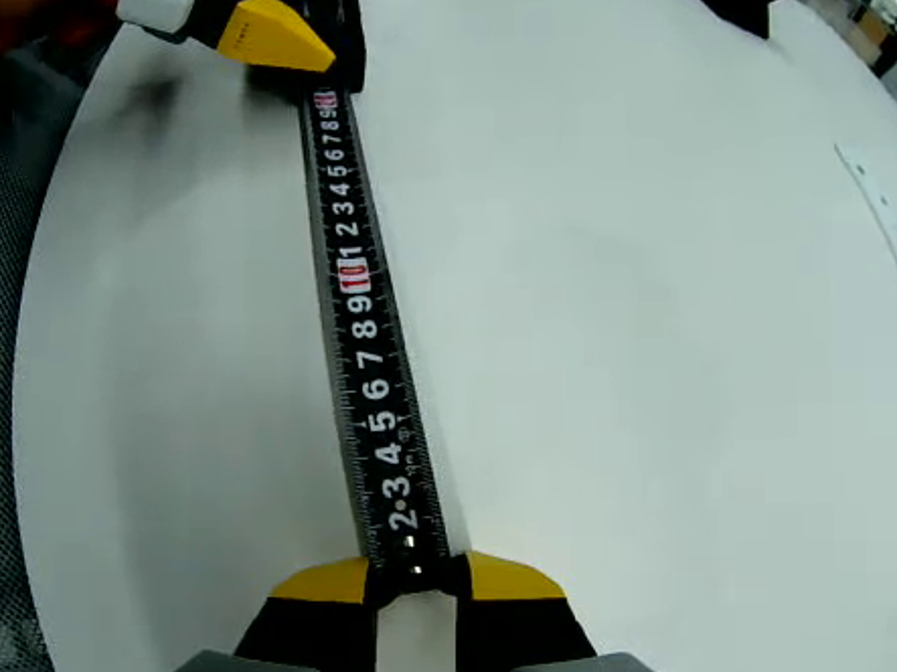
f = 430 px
How wide does the hand have to open to take the tape measure? -> 2.2 centimetres
